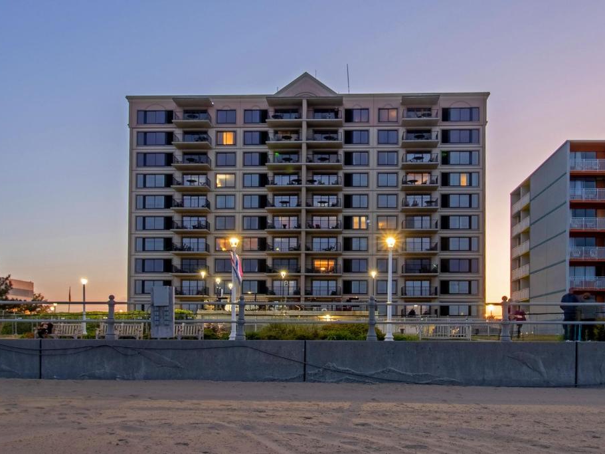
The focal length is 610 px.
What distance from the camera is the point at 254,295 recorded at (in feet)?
223

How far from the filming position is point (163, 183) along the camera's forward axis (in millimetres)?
72233

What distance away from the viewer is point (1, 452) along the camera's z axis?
7856mm

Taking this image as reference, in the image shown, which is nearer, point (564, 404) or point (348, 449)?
point (348, 449)

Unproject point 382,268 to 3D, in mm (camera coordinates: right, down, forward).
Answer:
(9125, 4675, 69796)

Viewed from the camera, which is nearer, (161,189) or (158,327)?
(158,327)

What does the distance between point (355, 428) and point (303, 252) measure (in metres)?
59.9

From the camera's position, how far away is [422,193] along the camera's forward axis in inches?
2791

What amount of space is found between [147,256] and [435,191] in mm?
34340

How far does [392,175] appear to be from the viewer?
235 feet

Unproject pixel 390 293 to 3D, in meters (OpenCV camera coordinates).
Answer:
(3.90, 2.96, 27.36)

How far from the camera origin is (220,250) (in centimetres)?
7114

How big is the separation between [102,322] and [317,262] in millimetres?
57806

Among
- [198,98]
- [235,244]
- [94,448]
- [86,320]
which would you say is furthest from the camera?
[198,98]

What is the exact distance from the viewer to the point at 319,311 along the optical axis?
42.5 metres

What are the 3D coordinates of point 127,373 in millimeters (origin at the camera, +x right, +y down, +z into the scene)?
(-3808, 3173, 13318)

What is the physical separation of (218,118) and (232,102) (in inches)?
100

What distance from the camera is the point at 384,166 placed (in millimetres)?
71422

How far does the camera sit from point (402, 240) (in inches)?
2783

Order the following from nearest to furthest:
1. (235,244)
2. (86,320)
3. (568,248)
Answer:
1. (86,320)
2. (235,244)
3. (568,248)

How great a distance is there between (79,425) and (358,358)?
19.6 ft

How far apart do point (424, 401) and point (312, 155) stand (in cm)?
6090

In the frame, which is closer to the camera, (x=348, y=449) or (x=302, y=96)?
(x=348, y=449)
